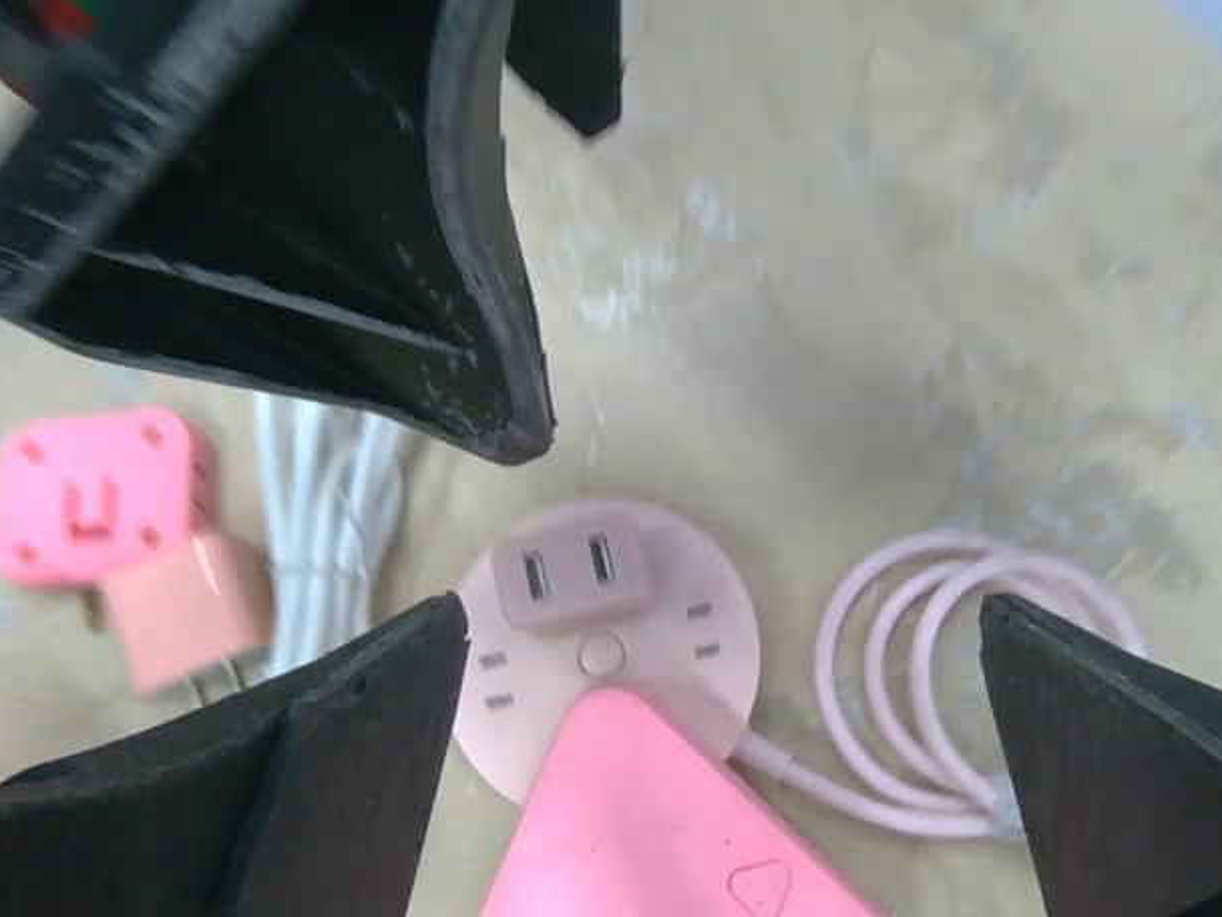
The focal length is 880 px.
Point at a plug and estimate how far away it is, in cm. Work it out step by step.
Position in the image: (573, 582)
Edge pixels: (500, 593), (643, 553)
Span in pixels = sqrt((643 - 500)**2 + (593 - 553)**2) = 148 px
Physical span ~ 3.9 cm
Distance = focal length * physical span / span in pixels = 880 * 3.9 / 148 = 23.2 cm
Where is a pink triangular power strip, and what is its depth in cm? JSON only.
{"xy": [652, 851], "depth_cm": 22.8}
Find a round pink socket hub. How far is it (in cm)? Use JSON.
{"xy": [668, 642], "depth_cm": 27.1}
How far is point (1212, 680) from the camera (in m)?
0.306
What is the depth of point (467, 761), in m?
0.289
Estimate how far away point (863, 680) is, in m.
0.301
